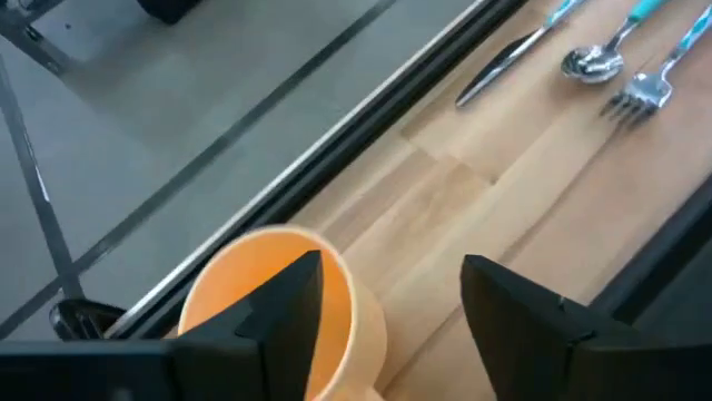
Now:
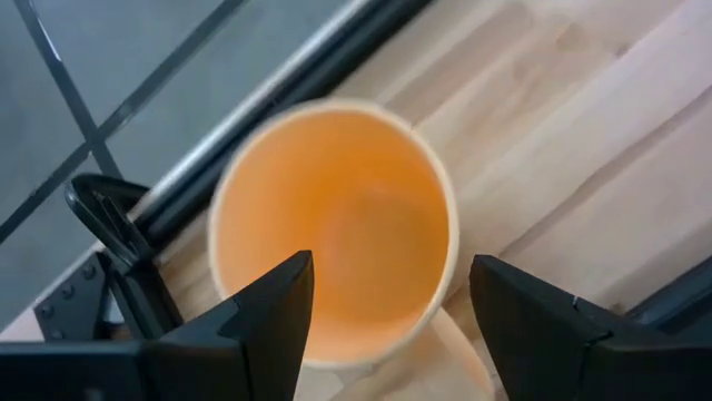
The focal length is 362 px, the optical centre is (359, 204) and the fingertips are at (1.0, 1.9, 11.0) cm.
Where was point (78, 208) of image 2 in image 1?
[60, 327]
